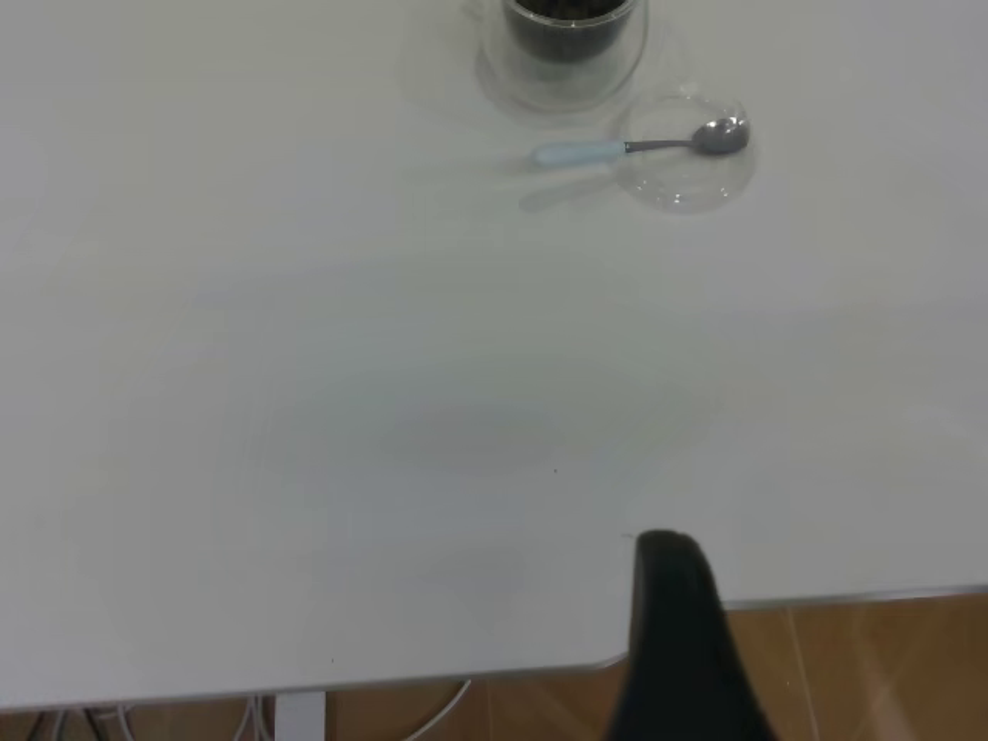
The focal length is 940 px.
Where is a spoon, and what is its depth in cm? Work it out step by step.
Pixel: (721, 138)
Endpoints: (537, 164), (750, 132)
Span in the image = sqrt((750 - 537)**2 + (164 - 132)**2) = 215 px
Actual span ~ 13.3 cm
Depth = focal length * actual span / span in the image = 940 * 13.3 / 215 = 58.1 cm
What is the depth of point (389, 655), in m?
0.453
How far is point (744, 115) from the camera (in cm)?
59.5
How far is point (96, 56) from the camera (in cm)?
60.6
